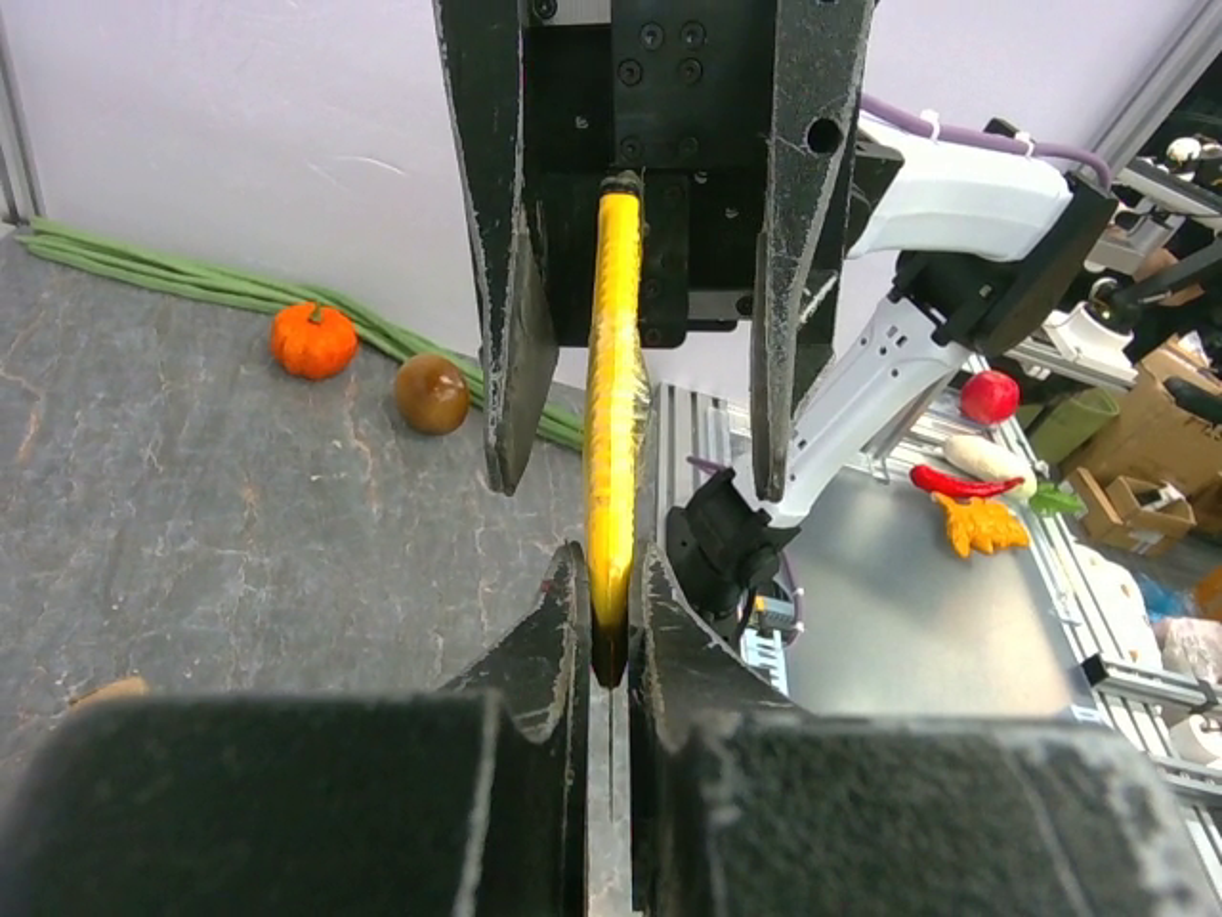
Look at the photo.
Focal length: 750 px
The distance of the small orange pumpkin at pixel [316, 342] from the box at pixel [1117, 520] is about 2.62 metres.
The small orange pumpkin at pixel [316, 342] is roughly 0.08 metres across.
